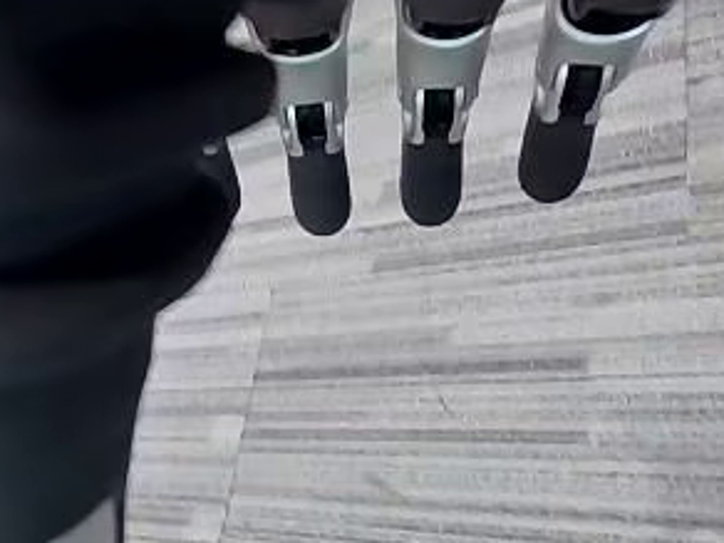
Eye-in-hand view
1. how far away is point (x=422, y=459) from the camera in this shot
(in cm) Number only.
63.0
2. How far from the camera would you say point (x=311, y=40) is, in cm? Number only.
15.0
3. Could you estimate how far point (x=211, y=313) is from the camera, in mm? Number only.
831
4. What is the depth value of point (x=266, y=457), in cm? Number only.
70.8
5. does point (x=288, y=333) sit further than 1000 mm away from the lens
No.
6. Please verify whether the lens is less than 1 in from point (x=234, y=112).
No.
